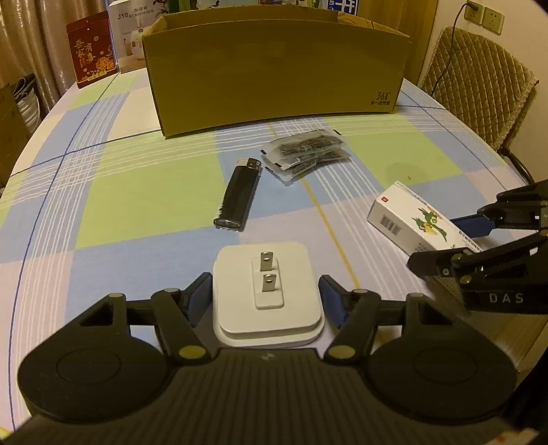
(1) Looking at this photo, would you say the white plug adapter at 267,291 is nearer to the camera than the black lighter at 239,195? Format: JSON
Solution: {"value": true}
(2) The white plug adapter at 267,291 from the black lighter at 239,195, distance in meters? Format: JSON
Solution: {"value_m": 0.103}
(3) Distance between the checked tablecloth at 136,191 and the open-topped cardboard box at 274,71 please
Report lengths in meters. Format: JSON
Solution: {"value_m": 0.195}
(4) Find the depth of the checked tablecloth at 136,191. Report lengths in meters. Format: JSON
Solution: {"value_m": 0.226}
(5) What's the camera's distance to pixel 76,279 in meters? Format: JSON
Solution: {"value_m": 0.160}
